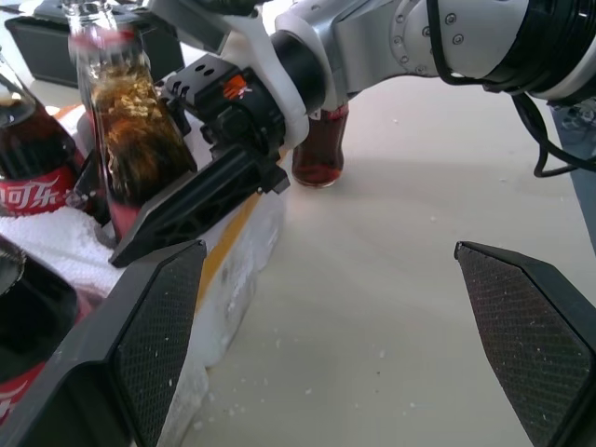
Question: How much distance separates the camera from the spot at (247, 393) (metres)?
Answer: 0.226 meters.

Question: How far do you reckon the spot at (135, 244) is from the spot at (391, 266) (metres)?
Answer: 0.205 meters.

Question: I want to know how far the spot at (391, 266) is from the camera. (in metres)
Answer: 0.296 meters.

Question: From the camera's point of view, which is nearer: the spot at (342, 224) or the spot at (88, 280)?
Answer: The spot at (88, 280).

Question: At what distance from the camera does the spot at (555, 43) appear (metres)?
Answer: 0.184 meters.

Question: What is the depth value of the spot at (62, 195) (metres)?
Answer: 0.207 meters.

